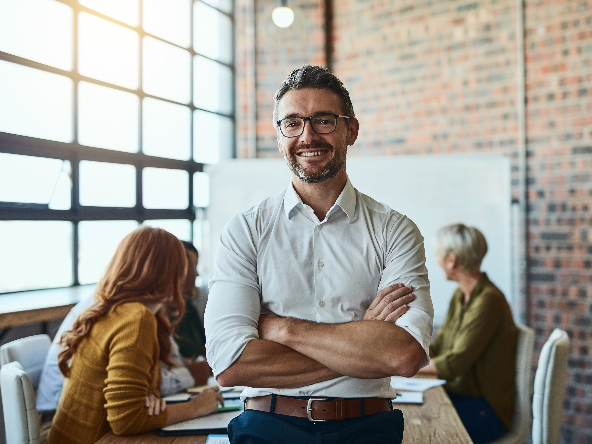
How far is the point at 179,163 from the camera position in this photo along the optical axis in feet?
14.7

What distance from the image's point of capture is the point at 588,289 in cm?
367

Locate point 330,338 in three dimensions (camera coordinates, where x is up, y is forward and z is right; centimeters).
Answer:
(-32, 142, 10)

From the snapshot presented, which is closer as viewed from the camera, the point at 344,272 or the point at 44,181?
the point at 344,272

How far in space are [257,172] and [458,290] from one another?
1.88 meters

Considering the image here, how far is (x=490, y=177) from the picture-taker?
12.0ft

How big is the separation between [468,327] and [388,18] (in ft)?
9.93

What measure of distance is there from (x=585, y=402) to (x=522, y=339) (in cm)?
164

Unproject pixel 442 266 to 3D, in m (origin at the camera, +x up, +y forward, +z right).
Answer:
(-0.25, 2.87, 0.82)

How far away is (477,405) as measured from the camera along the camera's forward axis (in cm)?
246

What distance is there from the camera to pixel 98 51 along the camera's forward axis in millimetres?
3848

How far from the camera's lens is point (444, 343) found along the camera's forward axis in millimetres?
2872

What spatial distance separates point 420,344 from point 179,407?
89cm

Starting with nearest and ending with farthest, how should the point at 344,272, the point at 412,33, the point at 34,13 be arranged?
1. the point at 344,272
2. the point at 34,13
3. the point at 412,33

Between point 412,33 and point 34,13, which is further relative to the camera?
point 412,33

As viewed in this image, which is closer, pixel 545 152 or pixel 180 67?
pixel 545 152

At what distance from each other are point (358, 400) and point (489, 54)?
11.4 feet

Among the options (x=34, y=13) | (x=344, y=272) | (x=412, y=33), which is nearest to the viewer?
(x=344, y=272)

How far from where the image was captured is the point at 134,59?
13.6ft

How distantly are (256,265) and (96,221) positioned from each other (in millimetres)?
2649

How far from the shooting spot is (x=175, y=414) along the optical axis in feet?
5.83

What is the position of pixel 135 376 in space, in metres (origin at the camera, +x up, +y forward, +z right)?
(-0.52, 1.73, -0.54)

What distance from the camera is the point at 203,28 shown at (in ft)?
15.6
